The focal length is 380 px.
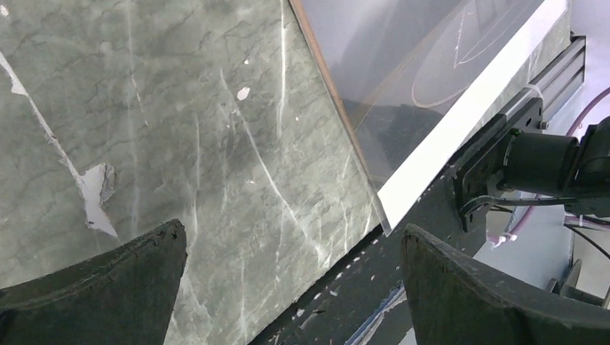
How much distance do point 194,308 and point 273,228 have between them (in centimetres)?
6.0

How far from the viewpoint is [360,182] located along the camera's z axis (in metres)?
0.27

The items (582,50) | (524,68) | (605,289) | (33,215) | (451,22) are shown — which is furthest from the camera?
(605,289)

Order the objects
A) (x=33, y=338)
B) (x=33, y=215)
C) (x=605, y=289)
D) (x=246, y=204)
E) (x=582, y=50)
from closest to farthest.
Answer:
(x=33, y=338)
(x=33, y=215)
(x=246, y=204)
(x=582, y=50)
(x=605, y=289)

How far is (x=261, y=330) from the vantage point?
0.754 ft

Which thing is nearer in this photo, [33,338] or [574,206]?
[33,338]

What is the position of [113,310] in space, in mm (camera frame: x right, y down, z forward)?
(-47, 34, 93)

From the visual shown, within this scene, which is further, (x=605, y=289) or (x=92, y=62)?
(x=605, y=289)

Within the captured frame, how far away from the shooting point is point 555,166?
362 mm

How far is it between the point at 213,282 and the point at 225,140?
0.07 m

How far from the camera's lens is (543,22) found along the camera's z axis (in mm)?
443

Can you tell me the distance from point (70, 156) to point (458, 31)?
301 millimetres

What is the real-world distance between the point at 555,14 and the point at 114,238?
20.94 inches

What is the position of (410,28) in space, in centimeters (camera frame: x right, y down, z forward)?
(7.6, -10.3, 27.7)

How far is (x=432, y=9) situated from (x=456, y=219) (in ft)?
0.65

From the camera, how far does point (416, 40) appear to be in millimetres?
285

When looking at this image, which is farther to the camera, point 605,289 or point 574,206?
point 605,289

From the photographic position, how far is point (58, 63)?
0.14 m

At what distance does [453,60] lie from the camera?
1.063ft

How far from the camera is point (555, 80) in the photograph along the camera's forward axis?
0.50 m

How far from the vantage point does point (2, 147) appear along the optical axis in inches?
5.29

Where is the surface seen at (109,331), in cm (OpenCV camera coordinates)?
(-4.7, 3.9, 9.1)
